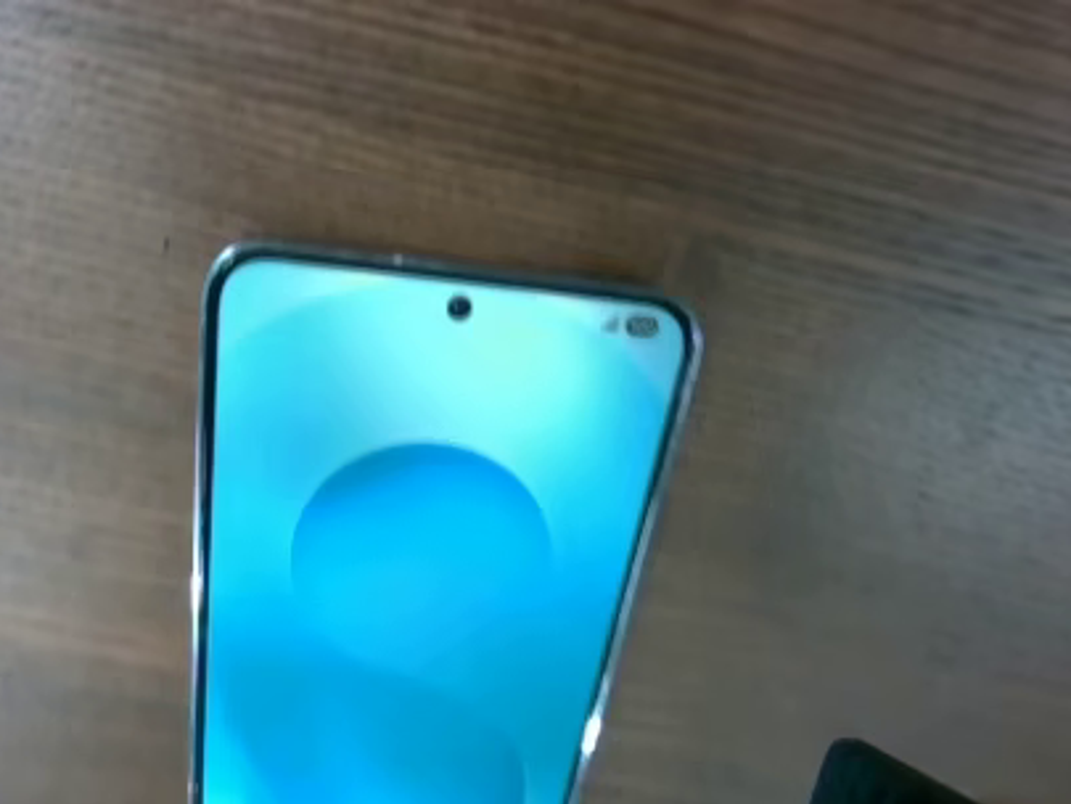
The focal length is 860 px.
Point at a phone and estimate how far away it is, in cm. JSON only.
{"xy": [442, 413], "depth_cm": 12.8}
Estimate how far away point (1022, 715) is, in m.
0.169
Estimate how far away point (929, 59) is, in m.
0.117
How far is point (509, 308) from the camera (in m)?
0.122
